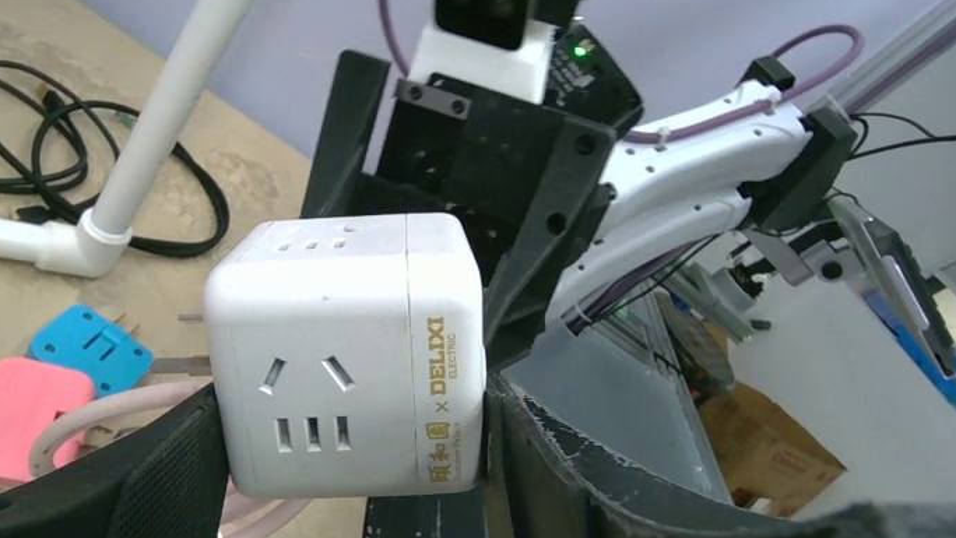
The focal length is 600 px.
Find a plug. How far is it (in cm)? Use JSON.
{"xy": [341, 296], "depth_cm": 11.7}
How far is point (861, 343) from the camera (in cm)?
264.9
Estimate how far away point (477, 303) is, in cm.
11.9
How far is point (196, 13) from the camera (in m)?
0.314
